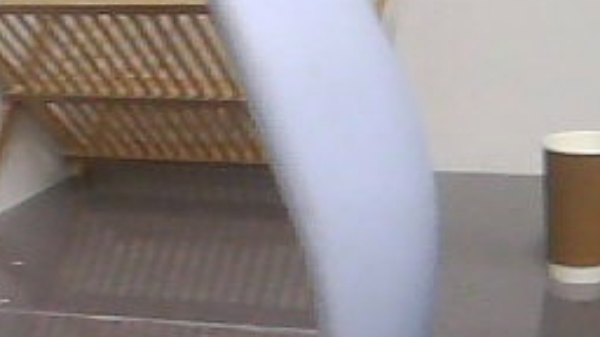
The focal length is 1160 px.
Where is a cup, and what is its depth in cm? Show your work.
Position in the image: (584, 160)
Opposite edges: (588, 132), (588, 282)
Span in pixels = 282 - 132 = 150 px
Actual span ≈ 14.8 cm
Depth = focal length × actual span / span in pixels = 1160 × 14.8 / 150 = 114.5 cm
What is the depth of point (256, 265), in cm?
121.0
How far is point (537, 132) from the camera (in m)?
1.507
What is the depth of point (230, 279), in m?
1.172
